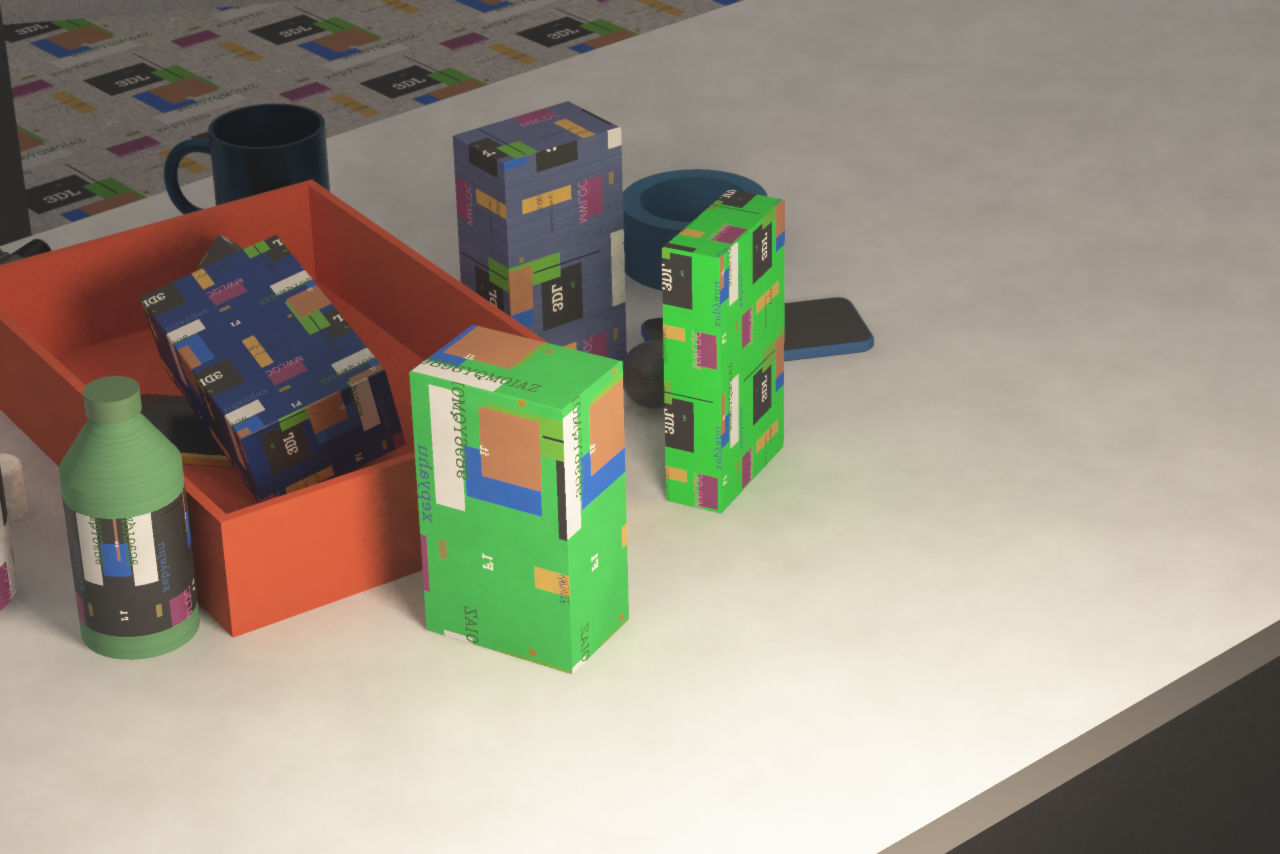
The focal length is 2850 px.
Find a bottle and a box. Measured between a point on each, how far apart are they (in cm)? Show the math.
Bottle: pixel (128, 529), depth ~ 153.9 cm
Box: pixel (522, 496), depth ~ 151.7 cm
Offset in the image plane ~ 21.4 cm
Depth offset = 153.9 - 151.7 = 2.2 cm
Distance = sqrt(offset in the image plane**2 + depth offset**2) = sqrt(21.4**2 + 2.2**2) = 21.5 cm
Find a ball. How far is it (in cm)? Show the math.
Pixel: (645, 374)
Opposite edges: (643, 342), (644, 406)
Apparent span = sqrt((644 - 643)**2 + (406 - 342)**2) = 64 px
Physical span ~ 4.0 cm
Depth = focal length * physical span / apparent span = 2850 * 4.0 / 64 = 178.1 cm
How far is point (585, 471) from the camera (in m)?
1.515
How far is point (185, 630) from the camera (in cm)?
158.9
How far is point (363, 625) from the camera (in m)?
1.605
